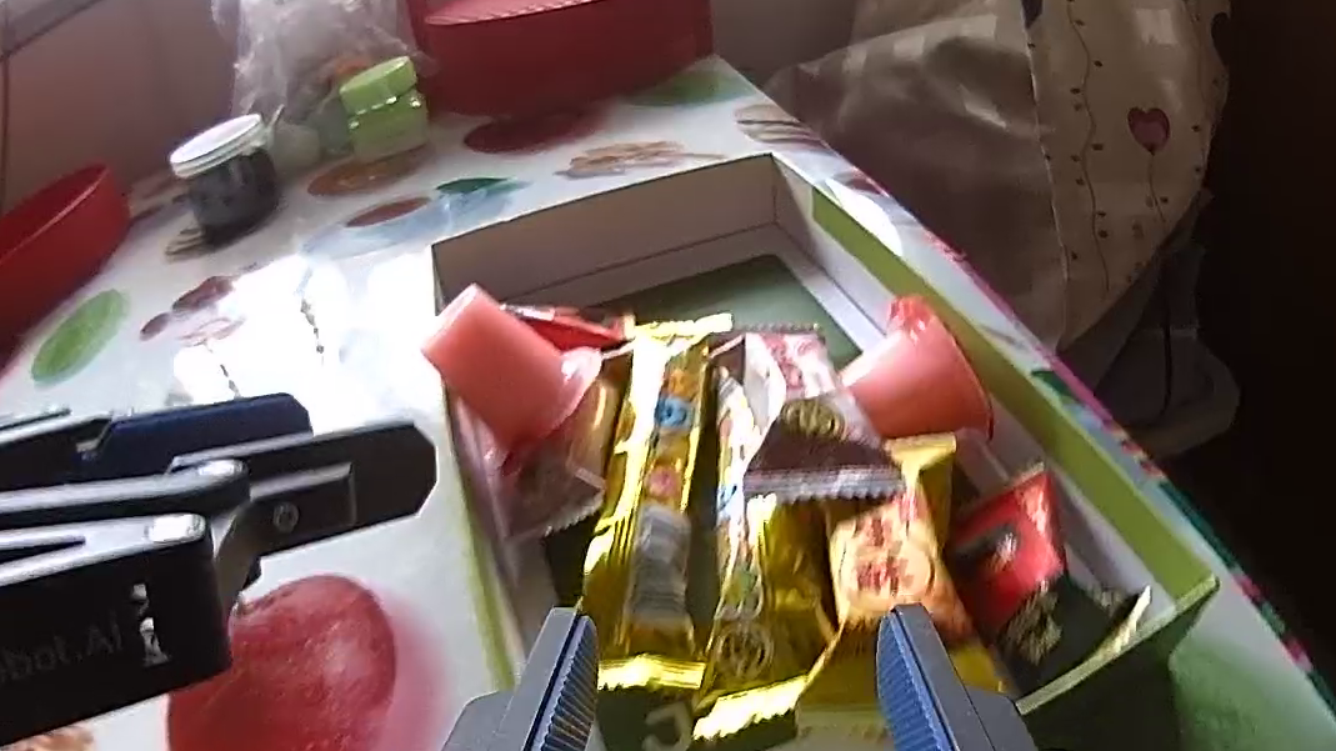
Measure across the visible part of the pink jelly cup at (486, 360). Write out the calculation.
Actual span ~ 4.7 cm
Edges: (432, 327), (572, 413)
Apparent span = sqrt((572 - 432)**2 + (413 - 327)**2) = 164 px
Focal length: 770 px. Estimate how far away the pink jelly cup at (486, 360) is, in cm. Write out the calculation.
Distance from the camera = focal length * actual span / apparent span = 770 * 4.7 / 164 = 22.1 cm
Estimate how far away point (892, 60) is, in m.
0.631
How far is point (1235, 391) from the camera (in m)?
0.705
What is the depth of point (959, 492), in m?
0.209
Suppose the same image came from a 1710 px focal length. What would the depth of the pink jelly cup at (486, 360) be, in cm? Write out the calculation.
Distance from the camera = focal length * actual span / apparent span = 1710 * 4.7 / 164 = 49.0 cm
